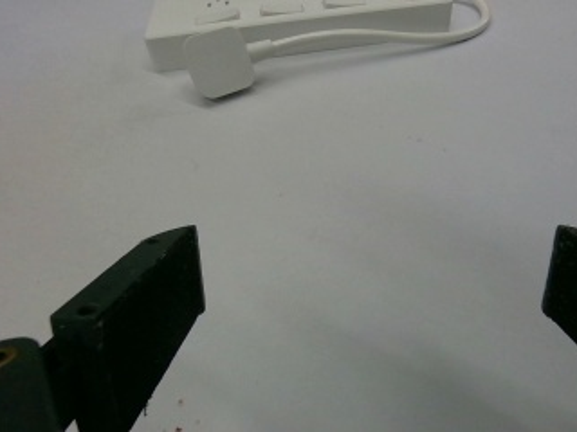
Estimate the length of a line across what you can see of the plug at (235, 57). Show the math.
True size ≈ 5.4 cm
Endpoints: (190, 70), (275, 47)
Size in the image = √((275 - 190)² + (70 - 47)²) = 88 px
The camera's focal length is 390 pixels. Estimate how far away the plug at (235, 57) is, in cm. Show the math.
Depth = focal length × true size / size in the image = 390 × 5.4 / 88 = 23.9 cm
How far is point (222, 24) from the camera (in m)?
0.261
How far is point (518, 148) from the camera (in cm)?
20.3
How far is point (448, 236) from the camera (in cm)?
16.6
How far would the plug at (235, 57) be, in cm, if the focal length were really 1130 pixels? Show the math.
Depth = focal length × true size / size in the image = 1130 × 5.4 / 88 = 69.3 cm
